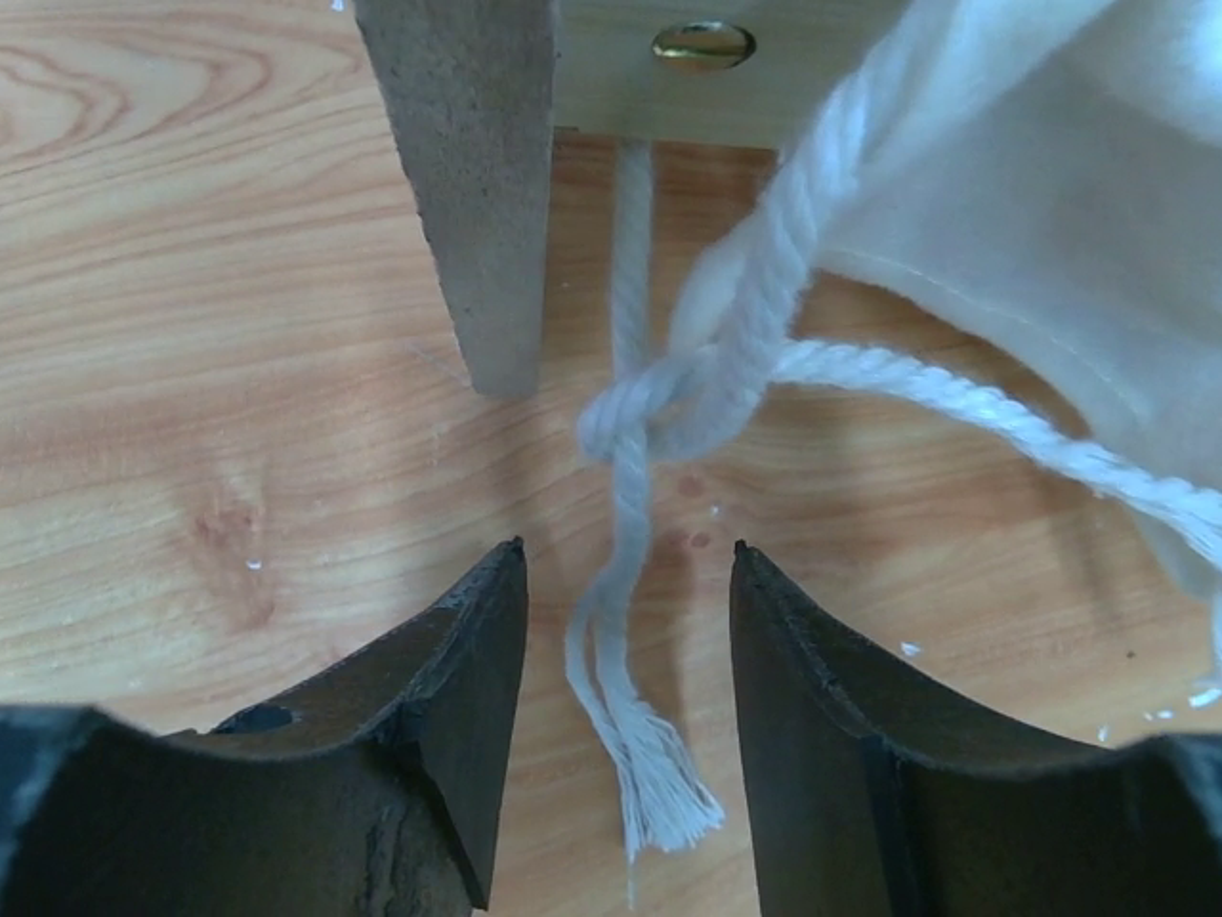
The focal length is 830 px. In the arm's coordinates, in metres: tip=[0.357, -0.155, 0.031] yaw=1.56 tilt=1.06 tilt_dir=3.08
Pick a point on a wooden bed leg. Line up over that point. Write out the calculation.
Wooden bed leg: pixel (463, 52)
Going straight down, the gripper lands at: (621, 567)
Error right in the image ≈ -0.021 m
Error up in the image ≈ 0.028 m
Image right, in the arm's axes = (cos(yaw), sin(yaw)) = (cos(1.56), sin(1.56)) = (0.011, 1.000)
Image up, in the arm's axes = (-sin(yaw), cos(yaw)) = (-1.000, 0.011)
Move = error right × image right + error up × image up = -0.021 × (0.011, 1.000) + 0.028 × (-1.000, 0.011) = (-0.028, -0.021) m
New position = tip + move = (0.357, -0.155) + (-0.028, -0.021) = (0.329, -0.176) m
Length of the move = √((-0.028)² + (-0.021)²) = 0.035 m
Lined up before the move (within 0.02 m)? 0.035 ≥ 0.02, so no
